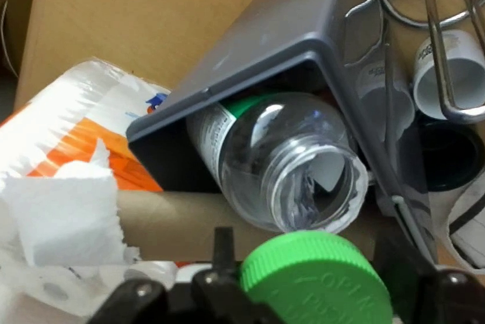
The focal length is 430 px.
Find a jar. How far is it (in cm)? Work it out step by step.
Pixel: (280, 159)
Edge pixels: (222, 194), (347, 134)
Apparent size = √((347 − 222)² + (194 − 134)²) = 139 px
Real size ≈ 7.4 cm
Depth = focal length × real size ÷ apparent size = 430 × 7.4 ÷ 139 = 22.9 cm
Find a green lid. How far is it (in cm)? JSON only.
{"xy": [321, 297], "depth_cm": 14.1}
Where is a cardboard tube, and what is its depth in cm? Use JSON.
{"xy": [170, 224], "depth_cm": 25.5}
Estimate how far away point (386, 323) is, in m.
0.15
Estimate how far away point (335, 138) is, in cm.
22.0
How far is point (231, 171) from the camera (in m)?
0.23
